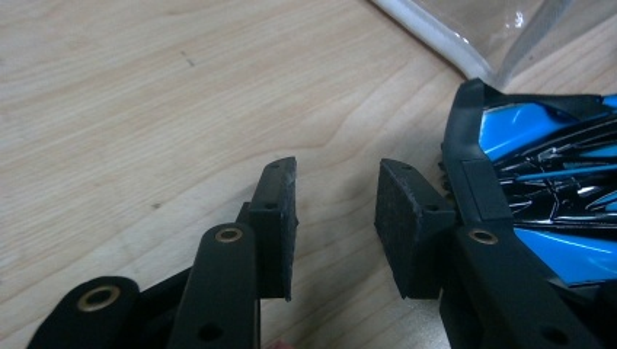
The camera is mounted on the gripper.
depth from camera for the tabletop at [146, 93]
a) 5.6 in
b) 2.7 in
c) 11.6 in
a)
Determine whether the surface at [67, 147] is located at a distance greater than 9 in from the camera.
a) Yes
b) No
b)
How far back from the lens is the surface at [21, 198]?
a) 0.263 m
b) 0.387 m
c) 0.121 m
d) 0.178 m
c)
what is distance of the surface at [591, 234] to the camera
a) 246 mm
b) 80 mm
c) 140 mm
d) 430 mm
b)
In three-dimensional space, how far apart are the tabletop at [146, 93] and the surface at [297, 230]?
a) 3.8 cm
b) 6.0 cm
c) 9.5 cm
c)
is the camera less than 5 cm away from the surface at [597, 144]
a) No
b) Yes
a)
